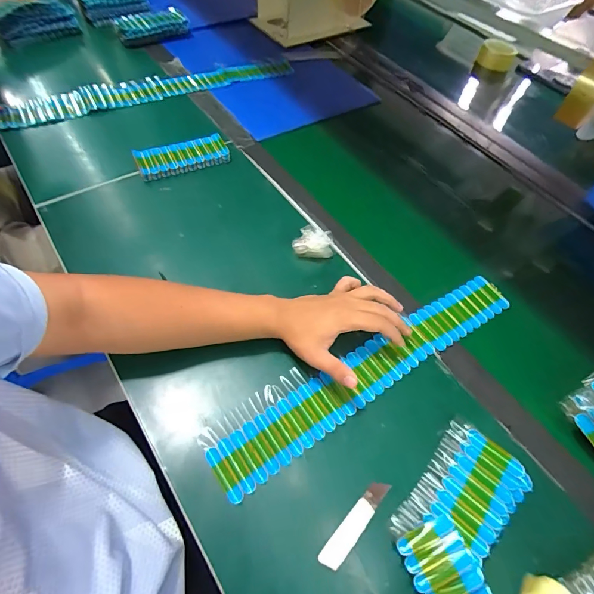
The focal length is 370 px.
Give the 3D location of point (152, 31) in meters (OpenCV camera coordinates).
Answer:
(-0.331, -0.609, 0.846)

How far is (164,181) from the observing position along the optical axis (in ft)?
2.053

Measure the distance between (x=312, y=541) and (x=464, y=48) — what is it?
1508 millimetres

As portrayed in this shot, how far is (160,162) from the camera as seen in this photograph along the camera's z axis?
629 mm

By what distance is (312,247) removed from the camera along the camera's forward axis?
54.0 centimetres

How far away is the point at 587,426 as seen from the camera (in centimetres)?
42.9

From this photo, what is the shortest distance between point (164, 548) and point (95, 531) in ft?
0.255

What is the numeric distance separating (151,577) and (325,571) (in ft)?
0.579

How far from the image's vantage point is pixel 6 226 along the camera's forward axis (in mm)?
746

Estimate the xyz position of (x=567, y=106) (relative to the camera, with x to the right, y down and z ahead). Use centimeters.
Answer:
(48.5, -34.1, 66.2)

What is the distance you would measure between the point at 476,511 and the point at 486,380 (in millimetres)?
161

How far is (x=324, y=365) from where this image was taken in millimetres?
422

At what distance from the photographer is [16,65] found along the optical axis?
2.752ft

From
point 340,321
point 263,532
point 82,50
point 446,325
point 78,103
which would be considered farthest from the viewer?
point 82,50

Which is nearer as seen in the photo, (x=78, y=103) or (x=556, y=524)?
(x=556, y=524)

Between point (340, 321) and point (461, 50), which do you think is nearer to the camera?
point (340, 321)

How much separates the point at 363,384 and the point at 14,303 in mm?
364

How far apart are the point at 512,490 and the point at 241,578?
29.7cm

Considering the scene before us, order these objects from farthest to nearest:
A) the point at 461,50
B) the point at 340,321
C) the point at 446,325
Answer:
the point at 461,50 > the point at 446,325 > the point at 340,321

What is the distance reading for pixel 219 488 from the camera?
0.387 m

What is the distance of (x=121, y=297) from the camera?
391 millimetres

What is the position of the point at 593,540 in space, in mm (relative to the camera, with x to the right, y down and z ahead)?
(309, 253, 384)

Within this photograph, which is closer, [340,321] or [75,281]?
[75,281]
